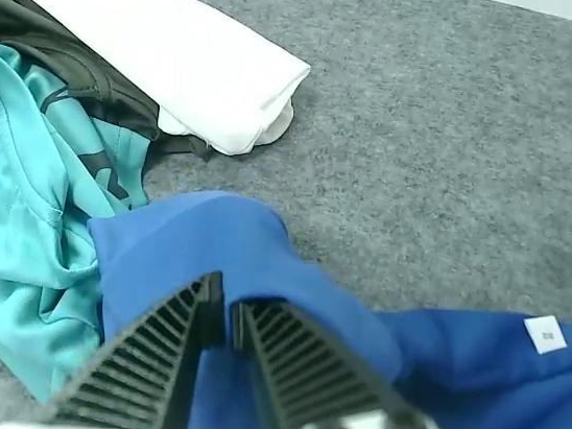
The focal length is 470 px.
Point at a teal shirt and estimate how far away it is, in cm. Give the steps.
Position in the image: (19, 166)
Endpoints: (34, 66), (34, 395)
Apparent size = 395 - 66 = 329 px
Real size: about 17.4 cm
Depth = focal length * real size / apparent size = 470 * 17.4 / 329 = 24.9 cm
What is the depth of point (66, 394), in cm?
8.6
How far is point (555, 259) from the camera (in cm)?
26.6
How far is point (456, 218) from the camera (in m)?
0.278
